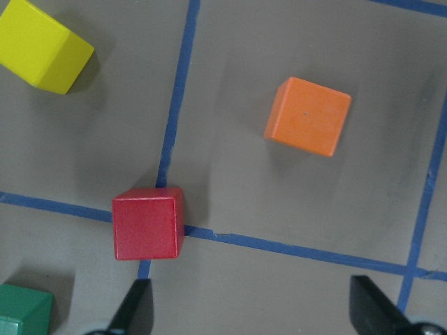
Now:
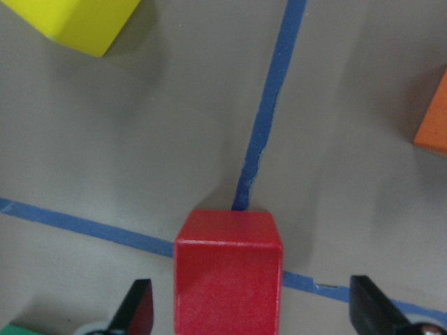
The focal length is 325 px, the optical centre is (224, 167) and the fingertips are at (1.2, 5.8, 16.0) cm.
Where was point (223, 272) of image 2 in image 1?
[142, 217]
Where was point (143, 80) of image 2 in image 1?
[92, 107]
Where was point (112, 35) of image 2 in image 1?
[71, 81]
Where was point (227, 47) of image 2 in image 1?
[145, 84]
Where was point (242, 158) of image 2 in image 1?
[160, 153]
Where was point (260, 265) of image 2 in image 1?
[163, 210]
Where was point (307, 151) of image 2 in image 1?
[200, 146]
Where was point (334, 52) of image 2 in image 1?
[210, 85]
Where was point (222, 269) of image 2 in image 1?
[141, 215]
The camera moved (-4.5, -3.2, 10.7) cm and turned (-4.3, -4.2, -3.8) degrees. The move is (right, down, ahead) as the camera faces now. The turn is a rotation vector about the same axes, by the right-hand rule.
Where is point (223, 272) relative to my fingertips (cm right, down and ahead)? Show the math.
Match in image 1: (142, 217)
Lens distortion: small
With the camera's turn undone = (142, 217) rotated by (4.3, 4.2, 3.8) degrees = (165, 187)
Disparity in y = 187 − 272 = -85 px
Pixels from centre = 187 − 167 = 20 px
Depth = (focal length × move down − pixels from centre × move ahead) ÷ disparity = (325 × (-3.2) − 20 × 10.7) ÷ (-85) = (-1040 − 214) ÷ (-85) = -1254 ÷ (-85) = 14.8 cm
Right of the camera = (x − centre x) × depth ÷ focal length = (223 − 224) × 14.8 ÷ 325 = 0.0 cm
Down from the camera = (y − centre y) × depth ÷ focal length = (272 − 167) × 14.8 ÷ 325 = 4.8 cm
Offset = (right, down, depth) − fingertips = (0.0, 4.8, 14.8) − (1.2, 5.8, 16.0) = (-1.2, -1.0, -1.2) cm
Would closing now pinch that exact spot? maybe
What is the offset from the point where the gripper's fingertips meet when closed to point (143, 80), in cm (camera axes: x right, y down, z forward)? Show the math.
Match in image 1: (92, 107)
Lens distortion: small
With the camera's turn undone = (92, 107) rotated by (4.3, 4.2, 3.8) degrees = (122, 75)
Disparity in x = 122 − 143 = -21 px
Pixels from centre = 122 − 224 = -102 px
Depth = (focal length × move right − pixels from centre × move ahead) ÷ disparity = (325 × (-4.5) − (-102) × 10.7) ÷ (-21) = (-1462.5 − (-1091.4)) ÷ (-21) = -371.1 ÷ (-21) = 17.7 cm
Right of the camera = (x − centre x) × depth ÷ focal length = (143 − 224) × 17.7 ÷ 325 = -4.4 cm
Down from the camera = (y − centre y) × depth ÷ focal length = (80 − 167) × 17.7 ÷ 325 = -4.7 cm
Offset = (right, down, depth) − fingertips = (-4.4, -4.7, 17.7) − (1.2, 5.8, 16.0) = (-5.6, -10.5, 1.7) cm
Would closing now pinch that exact spot? no
